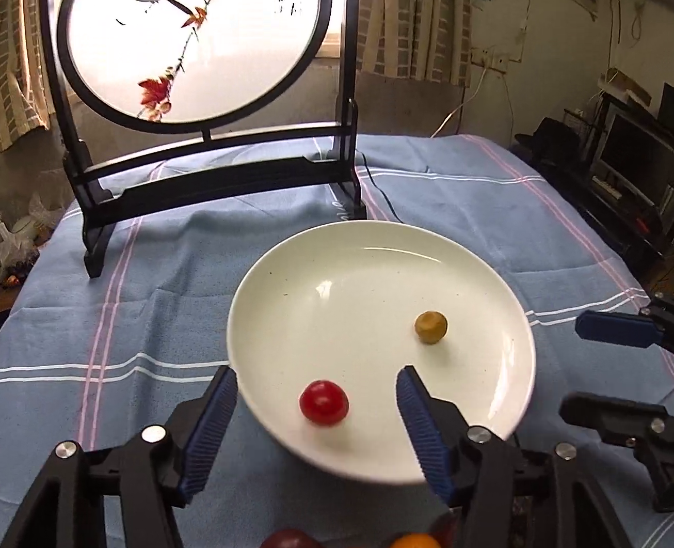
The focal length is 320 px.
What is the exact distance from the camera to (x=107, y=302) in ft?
0.878

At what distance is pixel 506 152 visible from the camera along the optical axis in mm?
618

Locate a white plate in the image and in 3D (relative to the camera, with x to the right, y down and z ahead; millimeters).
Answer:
(476, 284), at (139, 9, 296)

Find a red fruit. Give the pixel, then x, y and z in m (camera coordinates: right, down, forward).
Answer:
(323, 402), at (-0.008, 0.081, 0.189)

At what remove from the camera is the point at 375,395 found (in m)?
0.222

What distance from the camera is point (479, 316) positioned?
0.917ft

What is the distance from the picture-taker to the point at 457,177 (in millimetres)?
513

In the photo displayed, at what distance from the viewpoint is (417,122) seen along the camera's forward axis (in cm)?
105.4

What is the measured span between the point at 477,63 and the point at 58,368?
1388mm

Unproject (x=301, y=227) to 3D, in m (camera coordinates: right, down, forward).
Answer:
(-0.043, -0.057, 0.383)

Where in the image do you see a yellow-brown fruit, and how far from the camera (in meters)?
(430, 327), 0.248 meters

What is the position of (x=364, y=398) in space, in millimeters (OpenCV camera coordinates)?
(21, 91, 220)

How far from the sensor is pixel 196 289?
11.57 inches

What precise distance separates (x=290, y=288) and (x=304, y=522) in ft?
0.650

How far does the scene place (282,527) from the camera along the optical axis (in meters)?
0.152

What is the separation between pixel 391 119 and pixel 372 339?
1006 mm

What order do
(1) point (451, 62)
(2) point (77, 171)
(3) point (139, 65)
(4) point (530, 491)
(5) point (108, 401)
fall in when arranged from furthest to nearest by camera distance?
(1) point (451, 62)
(2) point (77, 171)
(3) point (139, 65)
(5) point (108, 401)
(4) point (530, 491)

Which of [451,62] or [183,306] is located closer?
[183,306]

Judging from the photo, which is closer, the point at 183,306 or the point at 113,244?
the point at 183,306

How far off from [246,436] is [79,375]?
168 millimetres

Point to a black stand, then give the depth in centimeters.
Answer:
(197, 42), 24.3 centimeters
